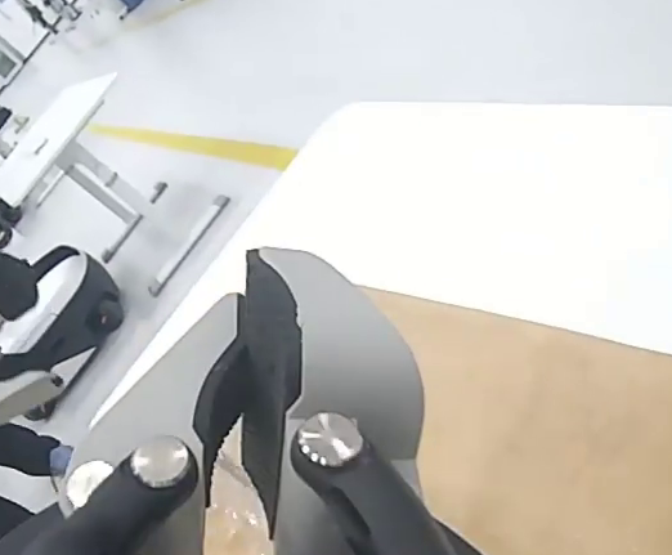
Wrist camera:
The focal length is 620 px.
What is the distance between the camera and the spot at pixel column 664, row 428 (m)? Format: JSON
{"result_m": 0.20}

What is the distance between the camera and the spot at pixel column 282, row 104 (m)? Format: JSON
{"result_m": 2.60}

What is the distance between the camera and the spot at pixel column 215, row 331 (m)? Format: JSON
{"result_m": 0.11}

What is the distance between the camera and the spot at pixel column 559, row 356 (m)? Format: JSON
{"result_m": 0.24}

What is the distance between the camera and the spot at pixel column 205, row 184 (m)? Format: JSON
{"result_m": 2.62}

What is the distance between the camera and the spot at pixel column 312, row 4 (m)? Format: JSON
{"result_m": 3.06}

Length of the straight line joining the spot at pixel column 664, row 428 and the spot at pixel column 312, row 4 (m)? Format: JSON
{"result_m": 3.18}

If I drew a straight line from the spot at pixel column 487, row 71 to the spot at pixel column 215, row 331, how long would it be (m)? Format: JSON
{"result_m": 1.84}

